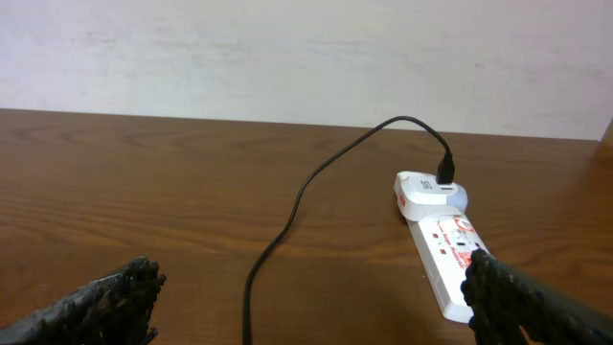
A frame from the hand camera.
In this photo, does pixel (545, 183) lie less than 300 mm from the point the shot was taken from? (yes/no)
no
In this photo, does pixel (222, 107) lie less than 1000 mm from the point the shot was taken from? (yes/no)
yes
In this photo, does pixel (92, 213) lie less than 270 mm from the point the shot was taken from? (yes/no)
no
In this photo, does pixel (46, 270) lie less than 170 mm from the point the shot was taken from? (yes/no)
no
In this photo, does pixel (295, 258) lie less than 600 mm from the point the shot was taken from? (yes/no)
yes
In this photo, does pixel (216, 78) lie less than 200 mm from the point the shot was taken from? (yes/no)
no
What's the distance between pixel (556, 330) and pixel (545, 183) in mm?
about 512 mm
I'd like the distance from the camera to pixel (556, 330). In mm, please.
about 62 mm
